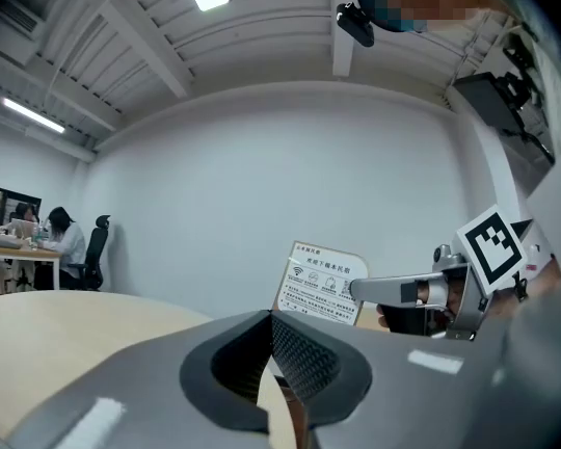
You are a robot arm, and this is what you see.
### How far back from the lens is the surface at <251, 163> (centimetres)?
It's 117.0 centimetres away.

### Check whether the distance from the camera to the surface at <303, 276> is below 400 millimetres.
Yes

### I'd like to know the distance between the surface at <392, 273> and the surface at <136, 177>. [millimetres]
Roughly 2582 millimetres.

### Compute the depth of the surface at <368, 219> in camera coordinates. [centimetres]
Maybe 100.7 centimetres.

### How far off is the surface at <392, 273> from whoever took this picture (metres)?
Somewhere near 0.930 metres.

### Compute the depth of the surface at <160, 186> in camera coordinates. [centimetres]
The camera is 126.5 centimetres from the surface at <160, 186>.

